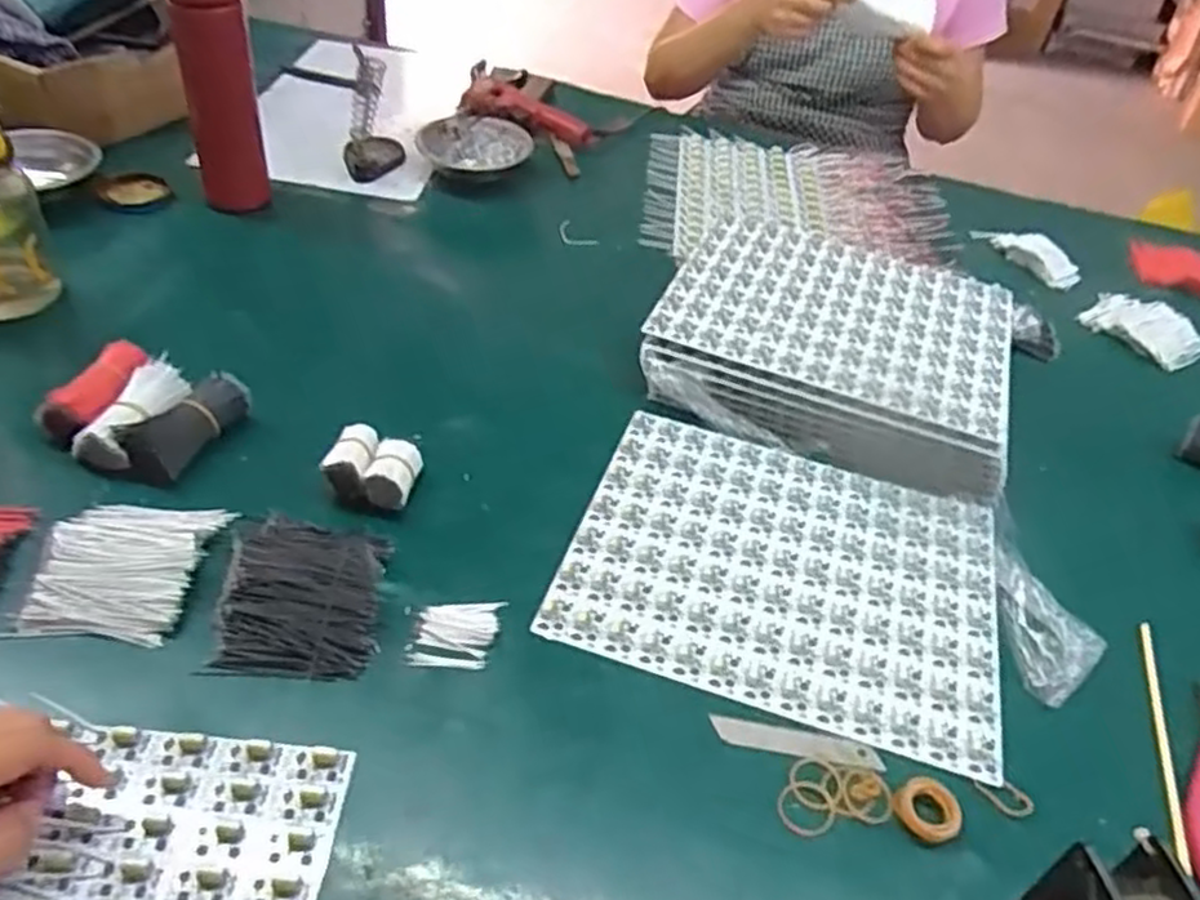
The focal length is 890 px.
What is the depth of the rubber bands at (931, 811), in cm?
49.6
